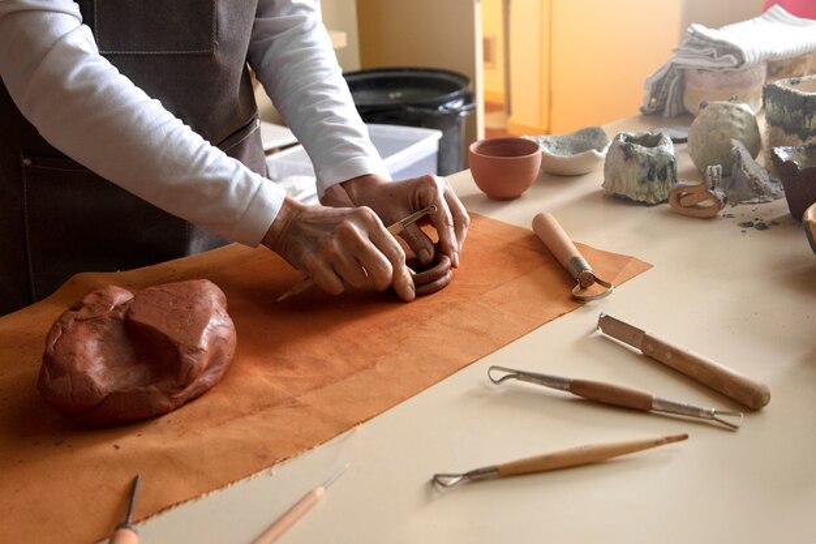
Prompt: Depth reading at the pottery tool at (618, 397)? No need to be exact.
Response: about 0.97m

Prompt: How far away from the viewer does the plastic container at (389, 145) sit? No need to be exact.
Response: about 1.91m

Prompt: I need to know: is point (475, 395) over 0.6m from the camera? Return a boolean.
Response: true

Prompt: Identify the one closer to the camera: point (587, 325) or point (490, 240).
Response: point (587, 325)

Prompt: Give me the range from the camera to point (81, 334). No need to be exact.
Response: about 1.01m

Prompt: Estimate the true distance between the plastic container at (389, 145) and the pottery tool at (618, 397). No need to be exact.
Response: about 1.00m

